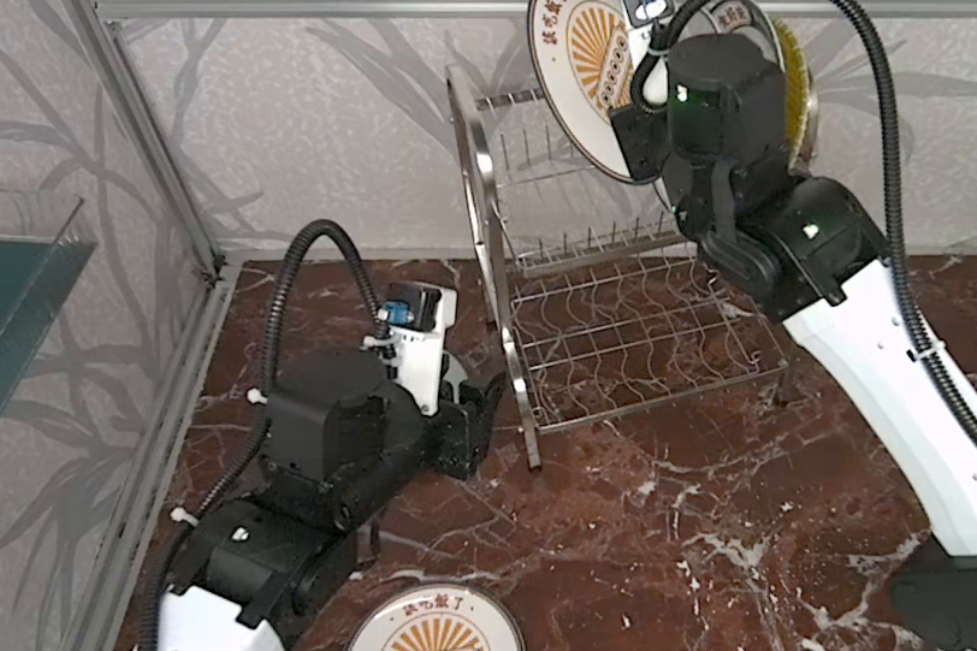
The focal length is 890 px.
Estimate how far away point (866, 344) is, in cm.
52.1
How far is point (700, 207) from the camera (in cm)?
56.7
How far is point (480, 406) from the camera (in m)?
0.655
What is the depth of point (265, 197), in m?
1.206
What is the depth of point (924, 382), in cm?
51.9
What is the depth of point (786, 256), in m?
0.517
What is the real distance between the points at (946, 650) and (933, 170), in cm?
76.9
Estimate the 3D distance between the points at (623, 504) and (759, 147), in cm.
55.9
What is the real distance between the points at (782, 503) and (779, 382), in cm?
14.6
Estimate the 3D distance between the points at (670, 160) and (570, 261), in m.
0.206
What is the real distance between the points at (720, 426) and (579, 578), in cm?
25.4
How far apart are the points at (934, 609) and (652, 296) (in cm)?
62.1
